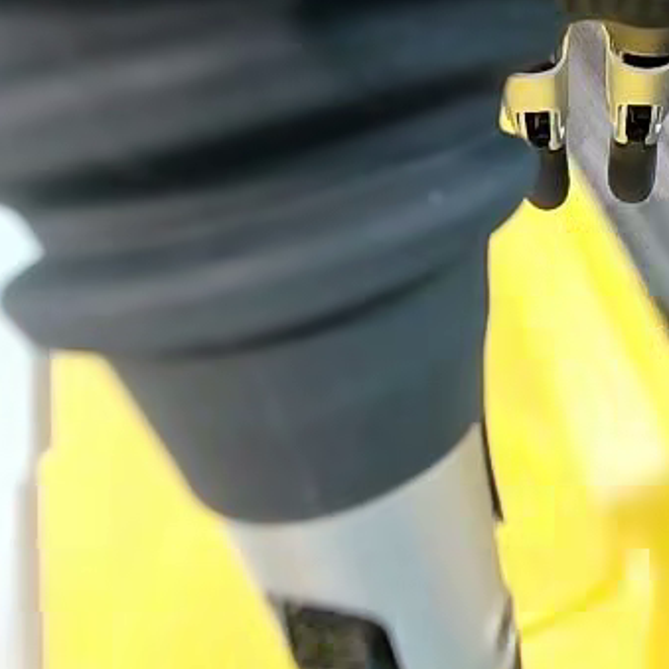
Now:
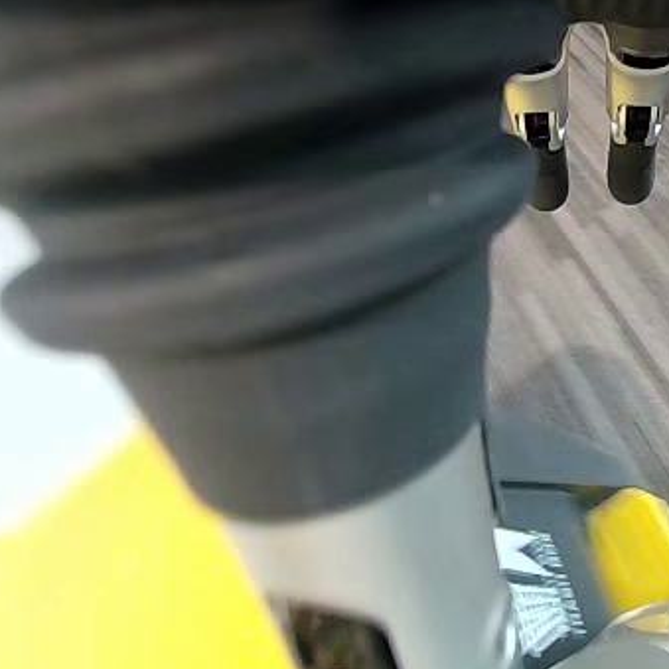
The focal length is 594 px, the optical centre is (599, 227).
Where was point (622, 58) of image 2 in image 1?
on the gripper
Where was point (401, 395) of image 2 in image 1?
on the gripper
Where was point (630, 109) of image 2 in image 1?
on the gripper
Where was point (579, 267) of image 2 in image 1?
hidden
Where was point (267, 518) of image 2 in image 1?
on the gripper
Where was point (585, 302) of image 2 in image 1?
hidden
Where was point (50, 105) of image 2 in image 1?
on the gripper
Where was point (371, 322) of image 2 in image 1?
on the gripper
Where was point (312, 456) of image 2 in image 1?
on the gripper
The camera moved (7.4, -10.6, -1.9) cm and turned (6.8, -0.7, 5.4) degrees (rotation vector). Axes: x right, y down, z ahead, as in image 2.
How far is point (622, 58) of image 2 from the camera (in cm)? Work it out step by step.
Match in image 1: it moves with the camera, so can't triangulate
Depth by eye ≈ 13.6 cm
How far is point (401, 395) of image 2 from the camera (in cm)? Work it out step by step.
Match in image 1: it moves with the camera, so can't triangulate
Depth by eye ≈ 6.1 cm
